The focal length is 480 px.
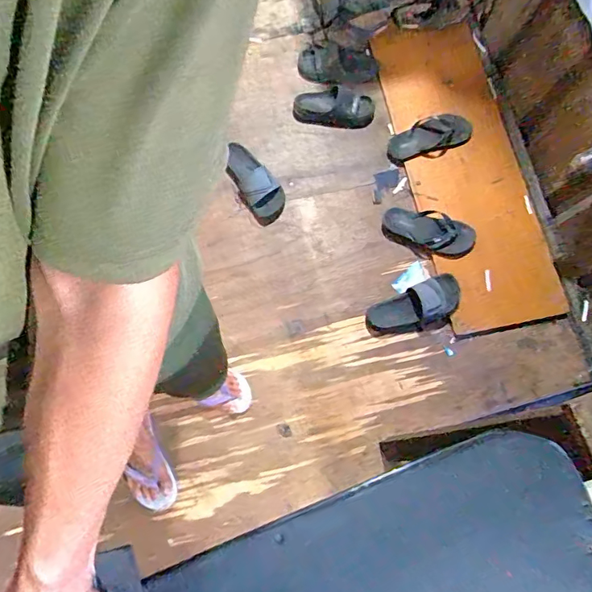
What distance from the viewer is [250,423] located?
133.9cm

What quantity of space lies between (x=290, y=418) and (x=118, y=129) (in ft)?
4.00

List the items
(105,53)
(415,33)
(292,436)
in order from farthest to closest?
(415,33)
(292,436)
(105,53)

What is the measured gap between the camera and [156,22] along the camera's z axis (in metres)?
0.16

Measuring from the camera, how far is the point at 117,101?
17.9 centimetres

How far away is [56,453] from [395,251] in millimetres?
1272

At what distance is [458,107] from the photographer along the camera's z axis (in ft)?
5.05

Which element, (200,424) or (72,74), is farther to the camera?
(200,424)

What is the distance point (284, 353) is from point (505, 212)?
79.2 centimetres

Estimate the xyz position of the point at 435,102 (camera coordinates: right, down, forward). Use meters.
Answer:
(0.473, -0.655, 1.574)

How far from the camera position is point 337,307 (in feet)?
4.55

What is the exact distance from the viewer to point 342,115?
1642 millimetres

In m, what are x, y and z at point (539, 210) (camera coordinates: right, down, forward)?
(0.738, -0.259, 1.423)

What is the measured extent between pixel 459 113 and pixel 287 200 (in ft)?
2.08

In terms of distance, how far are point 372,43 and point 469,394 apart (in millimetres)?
1253

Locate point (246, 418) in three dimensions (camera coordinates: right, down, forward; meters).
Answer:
(-0.132, 0.331, 1.340)

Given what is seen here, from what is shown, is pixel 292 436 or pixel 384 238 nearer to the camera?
pixel 292 436

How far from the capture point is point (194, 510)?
131.1 centimetres

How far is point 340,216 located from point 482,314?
56.0 cm

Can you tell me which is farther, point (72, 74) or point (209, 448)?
point (209, 448)

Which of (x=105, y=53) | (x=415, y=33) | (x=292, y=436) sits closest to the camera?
(x=105, y=53)

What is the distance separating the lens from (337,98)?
163.9cm

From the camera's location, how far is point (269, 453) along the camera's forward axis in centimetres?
131.5
